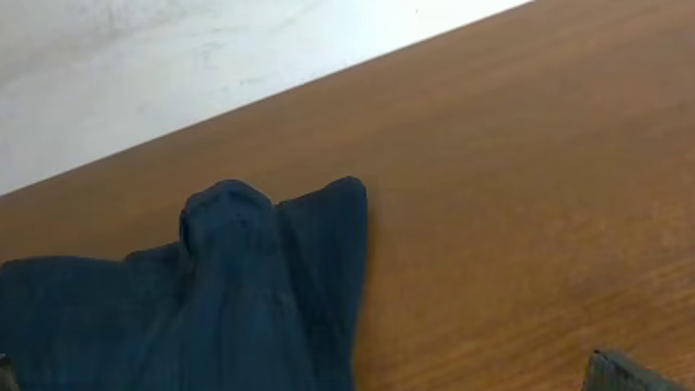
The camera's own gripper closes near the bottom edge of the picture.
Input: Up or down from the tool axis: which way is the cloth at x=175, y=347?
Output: It's down in the gripper's frame.
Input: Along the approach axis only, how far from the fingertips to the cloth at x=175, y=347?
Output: Roughly 13.6 cm ahead of the tips.
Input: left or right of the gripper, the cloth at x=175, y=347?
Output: Left, as far as I can tell.
